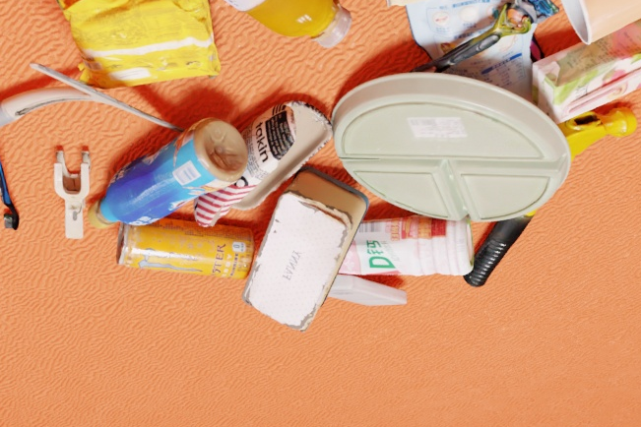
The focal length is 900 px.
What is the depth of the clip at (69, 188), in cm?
92.2
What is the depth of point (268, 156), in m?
0.854
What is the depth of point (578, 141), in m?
0.972
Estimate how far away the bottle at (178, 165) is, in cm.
89.0
